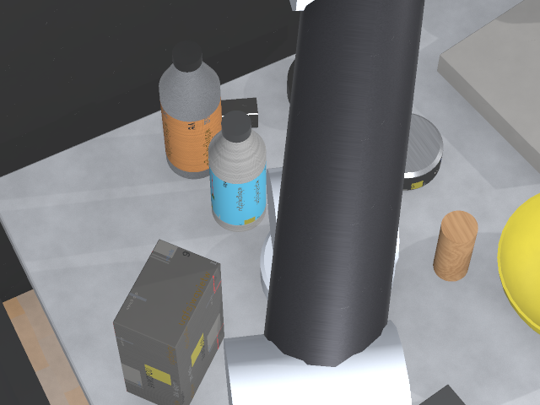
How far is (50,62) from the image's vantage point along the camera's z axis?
1.884 meters

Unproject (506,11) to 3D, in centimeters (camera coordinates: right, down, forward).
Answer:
(27.3, -22.0, 173.0)

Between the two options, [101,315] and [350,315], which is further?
[101,315]

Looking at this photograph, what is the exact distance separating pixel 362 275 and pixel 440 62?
29.81 inches

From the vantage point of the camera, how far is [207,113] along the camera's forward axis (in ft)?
5.092

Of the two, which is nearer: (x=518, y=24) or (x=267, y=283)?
(x=267, y=283)

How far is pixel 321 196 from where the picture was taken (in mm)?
989

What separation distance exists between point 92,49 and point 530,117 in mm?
578

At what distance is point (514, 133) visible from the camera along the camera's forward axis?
1.655m

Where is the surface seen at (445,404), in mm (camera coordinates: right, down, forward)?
(175, 201, 1492)

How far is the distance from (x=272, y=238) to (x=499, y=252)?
0.234 m

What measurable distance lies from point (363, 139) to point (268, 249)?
594mm

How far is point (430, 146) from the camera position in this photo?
1634 millimetres

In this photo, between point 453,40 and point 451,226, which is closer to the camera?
point 451,226

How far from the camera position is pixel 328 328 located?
0.989 m

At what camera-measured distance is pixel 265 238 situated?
1616mm

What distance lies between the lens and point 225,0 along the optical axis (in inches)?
77.00

